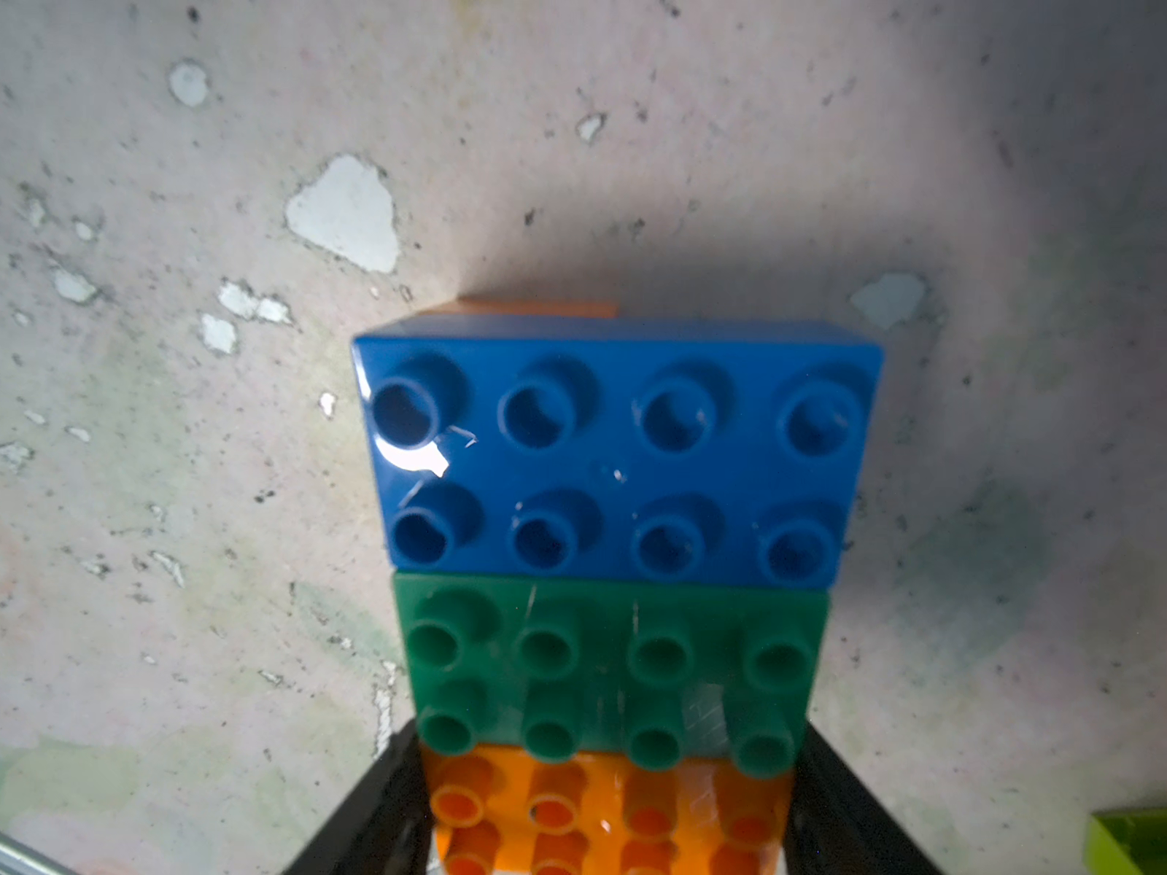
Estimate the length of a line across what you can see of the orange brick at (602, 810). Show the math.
Real size: about 5.9 cm
Edges: (431, 810), (788, 810)
Size in pixels = 788 - 431 = 357 px
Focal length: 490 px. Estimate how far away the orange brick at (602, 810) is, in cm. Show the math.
Distance from the camera = focal length * real size / size in pixels = 490 * 5.9 / 357 = 8.1 cm
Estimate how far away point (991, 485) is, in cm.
10.2
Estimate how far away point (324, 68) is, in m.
0.09
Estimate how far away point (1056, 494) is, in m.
0.10
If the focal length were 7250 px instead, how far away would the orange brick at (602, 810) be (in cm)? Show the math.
Distance from the camera = focal length * real size / size in pixels = 7250 * 5.9 / 357 = 119.8 cm
